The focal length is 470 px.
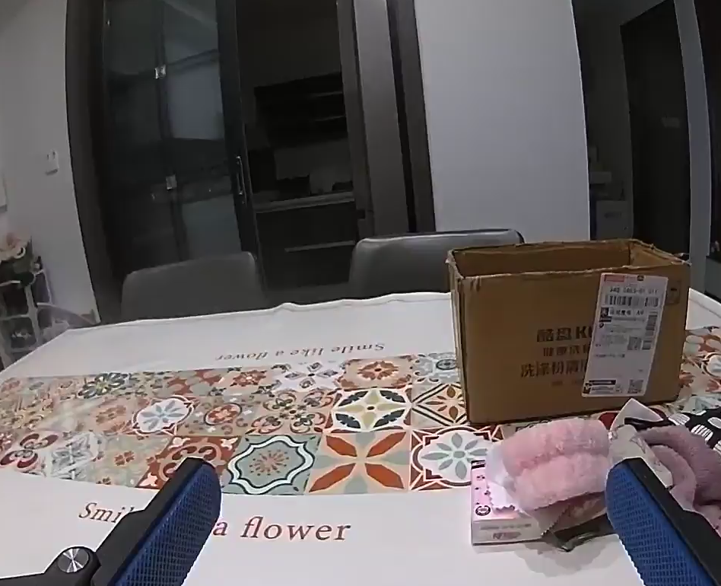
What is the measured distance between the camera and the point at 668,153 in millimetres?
2649

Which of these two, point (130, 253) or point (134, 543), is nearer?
point (134, 543)

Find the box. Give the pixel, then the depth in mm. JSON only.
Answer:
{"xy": [562, 329], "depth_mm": 398}

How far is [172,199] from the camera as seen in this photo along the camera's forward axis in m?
1.91

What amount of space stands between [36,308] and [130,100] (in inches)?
40.95

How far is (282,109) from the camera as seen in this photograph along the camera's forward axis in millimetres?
3683

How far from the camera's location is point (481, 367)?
41.8 cm

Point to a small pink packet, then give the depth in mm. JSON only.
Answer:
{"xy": [498, 511], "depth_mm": 284}

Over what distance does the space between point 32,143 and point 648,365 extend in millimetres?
2502

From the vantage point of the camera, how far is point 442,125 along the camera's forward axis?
1582 mm

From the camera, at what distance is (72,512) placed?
0.36m

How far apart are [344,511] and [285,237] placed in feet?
11.44

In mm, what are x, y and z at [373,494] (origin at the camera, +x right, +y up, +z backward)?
(9, -167, -365)

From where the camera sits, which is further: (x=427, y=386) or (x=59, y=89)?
(x=59, y=89)

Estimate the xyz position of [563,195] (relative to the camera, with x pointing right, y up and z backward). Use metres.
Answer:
(0.736, 0.372, -1.585)

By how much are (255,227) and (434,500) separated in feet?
5.48

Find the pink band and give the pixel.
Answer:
(560, 469)

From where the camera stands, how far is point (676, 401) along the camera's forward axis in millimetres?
406

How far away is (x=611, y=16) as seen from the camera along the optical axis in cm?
293.3

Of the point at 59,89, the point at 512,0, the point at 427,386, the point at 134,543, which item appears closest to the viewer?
the point at 134,543

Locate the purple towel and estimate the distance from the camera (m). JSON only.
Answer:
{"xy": [700, 473], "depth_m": 0.252}
